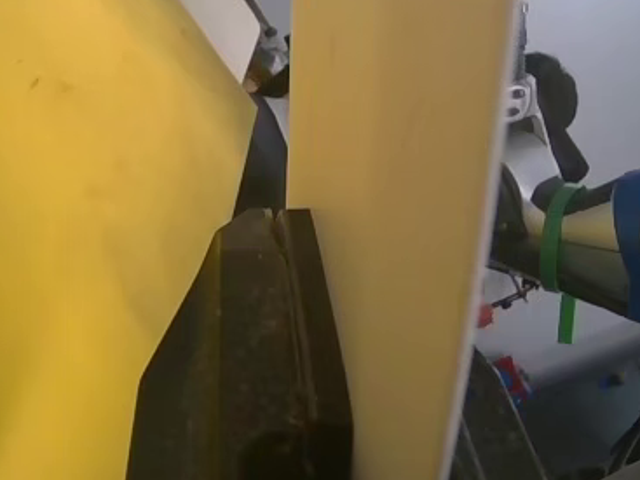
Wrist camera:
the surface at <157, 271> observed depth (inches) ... 10
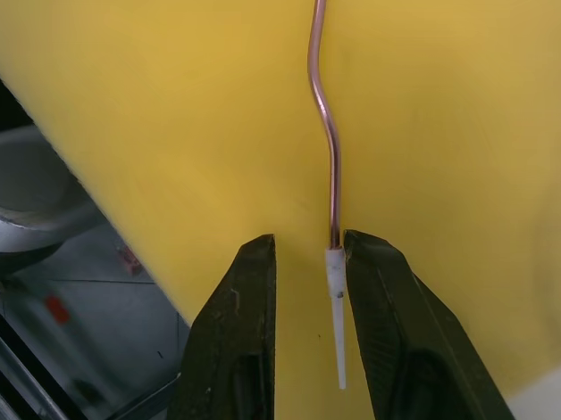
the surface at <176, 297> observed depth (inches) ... 4
